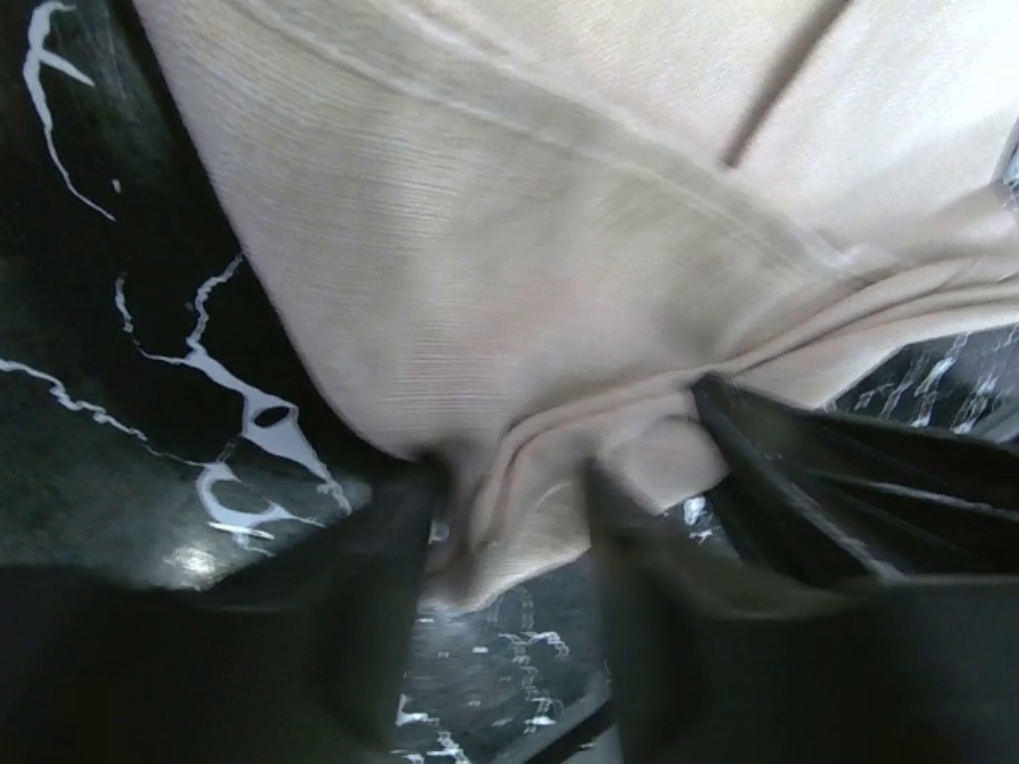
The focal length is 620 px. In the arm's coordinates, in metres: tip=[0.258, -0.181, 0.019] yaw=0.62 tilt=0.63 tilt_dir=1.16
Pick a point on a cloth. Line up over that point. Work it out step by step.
Cloth: at (503, 263)
Spot straight below the gripper: (493, 457)
Offset right in the picture ≈ 0.005 m
Offset up in the picture ≈ 0.048 m
Picture right, in the arm's axes = (cos(yaw), sin(yaw)) = (cos(0.62), sin(0.62)) = (0.814, 0.581)
Picture up, in the arm's axes = (-sin(yaw), cos(yaw)) = (-0.581, 0.814)
Move = offset right · picture right + offset up · picture up = 0.005 · (0.814, 0.581) + 0.048 · (-0.581, 0.814) = (-0.024, 0.042) m
Goal = tip + move = (0.258, -0.181) + (-0.024, 0.042) = (0.234, -0.139) m
Distance to move = √((-0.024)² + 0.042²) = 0.048 m
Already lined up (within 0.02 m)? 0.048 ≥ 0.02, so no
